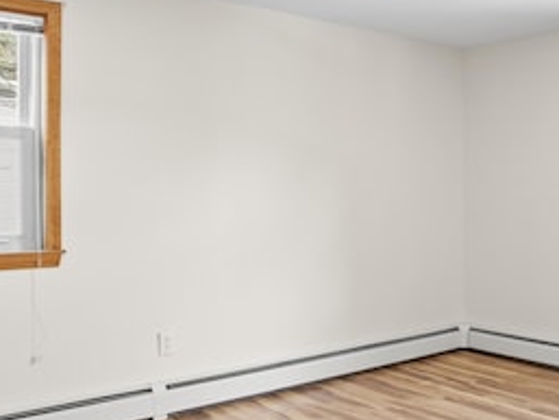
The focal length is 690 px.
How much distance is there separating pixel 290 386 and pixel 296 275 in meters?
0.70

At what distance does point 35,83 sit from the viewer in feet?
12.0

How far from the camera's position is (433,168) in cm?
529

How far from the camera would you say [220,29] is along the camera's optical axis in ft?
13.7

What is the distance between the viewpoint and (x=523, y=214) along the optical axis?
16.3 ft

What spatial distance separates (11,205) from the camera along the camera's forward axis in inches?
143

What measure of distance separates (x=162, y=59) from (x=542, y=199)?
2.80 meters

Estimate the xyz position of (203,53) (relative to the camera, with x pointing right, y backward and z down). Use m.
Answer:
(-0.43, -4.11, -0.92)

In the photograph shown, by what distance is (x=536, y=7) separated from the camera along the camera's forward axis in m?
4.11

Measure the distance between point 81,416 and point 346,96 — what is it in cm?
259

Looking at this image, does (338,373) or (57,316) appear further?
(338,373)

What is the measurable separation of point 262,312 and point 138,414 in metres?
0.95

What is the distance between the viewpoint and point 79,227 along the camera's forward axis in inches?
147

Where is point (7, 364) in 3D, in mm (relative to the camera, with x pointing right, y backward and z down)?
(-1302, -3562, 747)

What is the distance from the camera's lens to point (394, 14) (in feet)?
14.5

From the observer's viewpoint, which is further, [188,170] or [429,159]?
[429,159]

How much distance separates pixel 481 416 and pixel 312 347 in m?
1.26

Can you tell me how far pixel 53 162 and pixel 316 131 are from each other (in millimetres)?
1720

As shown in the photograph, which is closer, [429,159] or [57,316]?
[57,316]

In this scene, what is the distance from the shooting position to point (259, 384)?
170 inches

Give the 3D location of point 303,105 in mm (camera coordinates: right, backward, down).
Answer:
(170, -4555, -689)
